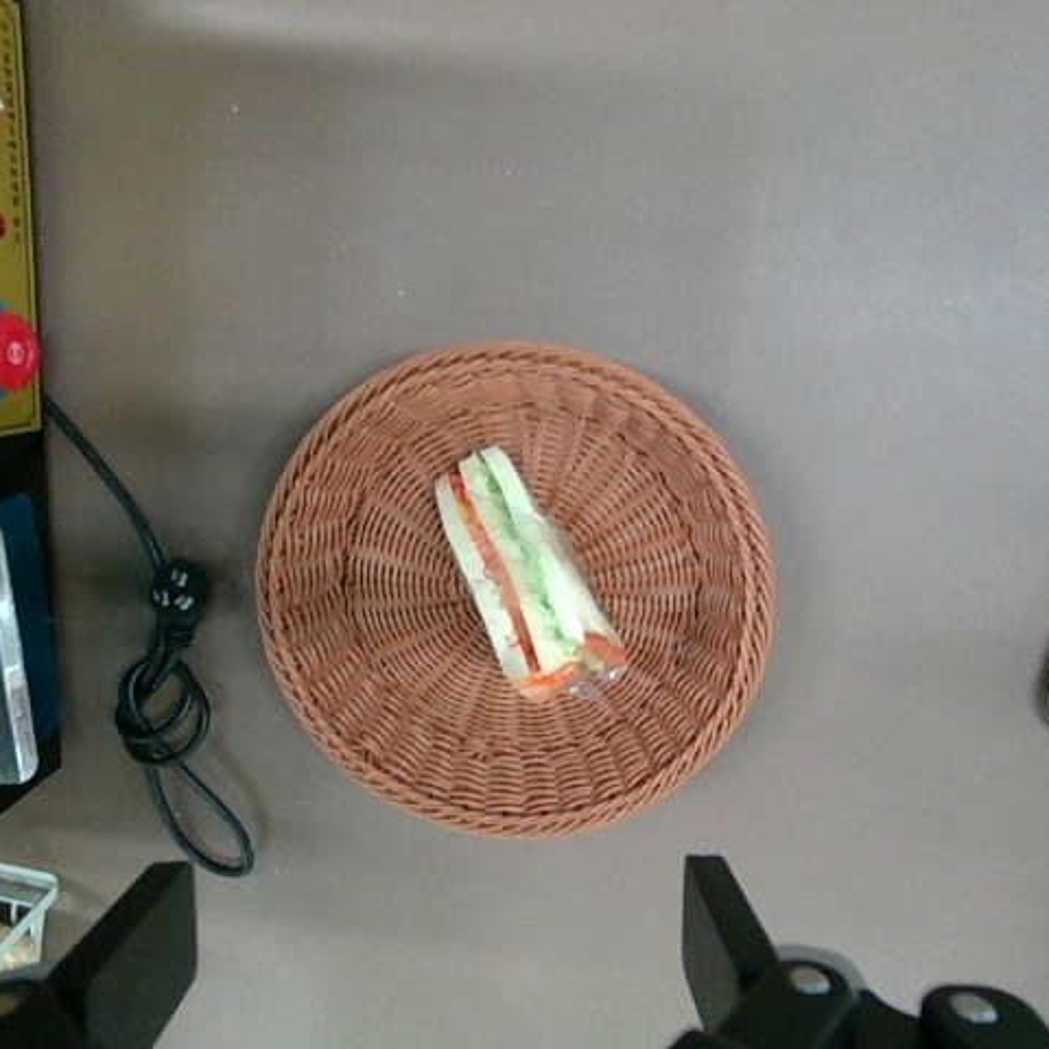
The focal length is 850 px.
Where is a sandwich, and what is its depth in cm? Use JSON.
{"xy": [523, 573], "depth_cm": 45.3}
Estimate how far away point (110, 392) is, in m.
0.526
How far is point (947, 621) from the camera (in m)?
0.530
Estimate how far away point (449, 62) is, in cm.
47.8
